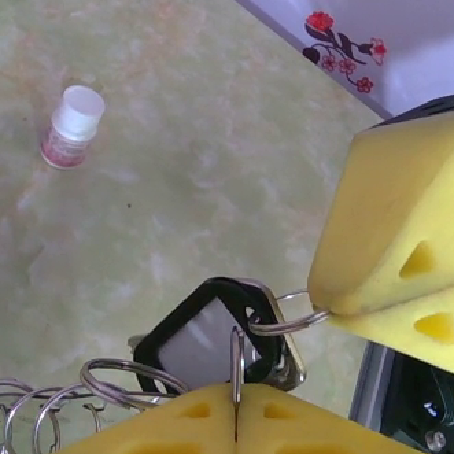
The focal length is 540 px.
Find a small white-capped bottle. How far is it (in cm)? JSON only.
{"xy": [76, 118], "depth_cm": 32.0}
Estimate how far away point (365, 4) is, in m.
0.62
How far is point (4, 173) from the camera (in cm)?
32.7
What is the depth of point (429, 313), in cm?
8.3
